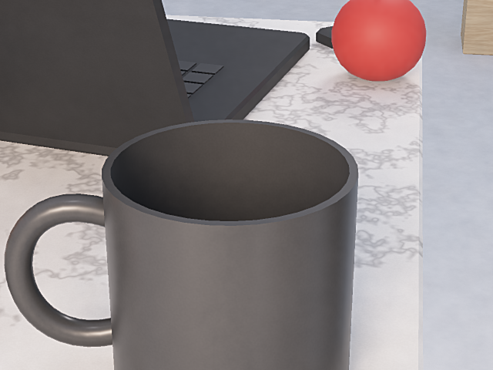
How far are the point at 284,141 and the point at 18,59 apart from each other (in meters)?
0.20

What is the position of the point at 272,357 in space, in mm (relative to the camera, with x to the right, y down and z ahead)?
(8, 56, 344)

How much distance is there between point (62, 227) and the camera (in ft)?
1.67

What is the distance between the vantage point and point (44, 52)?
532 mm

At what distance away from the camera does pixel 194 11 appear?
11.512ft

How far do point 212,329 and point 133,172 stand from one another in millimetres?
75

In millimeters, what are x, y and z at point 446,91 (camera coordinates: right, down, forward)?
(534, -250, 2817)

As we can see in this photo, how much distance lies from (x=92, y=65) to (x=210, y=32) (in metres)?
0.24

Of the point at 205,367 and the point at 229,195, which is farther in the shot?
the point at 229,195

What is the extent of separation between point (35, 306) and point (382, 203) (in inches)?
8.45

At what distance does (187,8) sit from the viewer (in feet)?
11.62

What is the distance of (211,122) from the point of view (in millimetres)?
397

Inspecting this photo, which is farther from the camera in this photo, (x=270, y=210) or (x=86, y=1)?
(x=86, y=1)

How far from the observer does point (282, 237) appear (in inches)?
12.84

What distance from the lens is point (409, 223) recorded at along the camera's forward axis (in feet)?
1.68

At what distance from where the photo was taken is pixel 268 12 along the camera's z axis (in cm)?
350.0

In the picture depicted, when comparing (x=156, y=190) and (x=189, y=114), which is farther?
(x=189, y=114)
